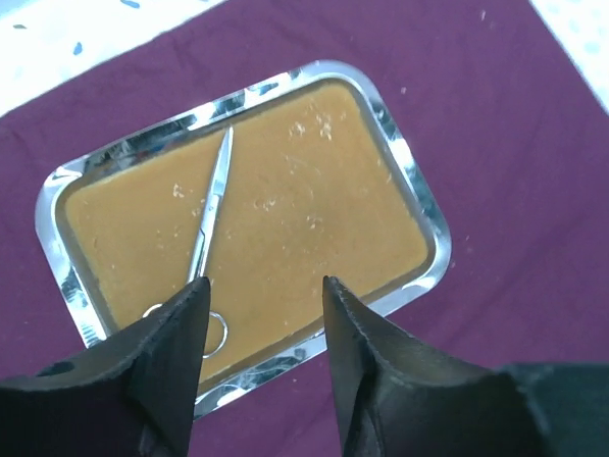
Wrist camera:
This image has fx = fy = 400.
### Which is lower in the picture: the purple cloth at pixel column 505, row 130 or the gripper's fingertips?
In the picture, the gripper's fingertips appear lower than the purple cloth at pixel column 505, row 130.

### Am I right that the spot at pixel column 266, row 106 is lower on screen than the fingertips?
No.

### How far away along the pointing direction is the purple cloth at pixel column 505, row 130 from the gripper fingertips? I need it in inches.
The purple cloth at pixel column 505, row 130: 7.4 in.

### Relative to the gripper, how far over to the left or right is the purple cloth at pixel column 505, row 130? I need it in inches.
7.4 in right, approximately.

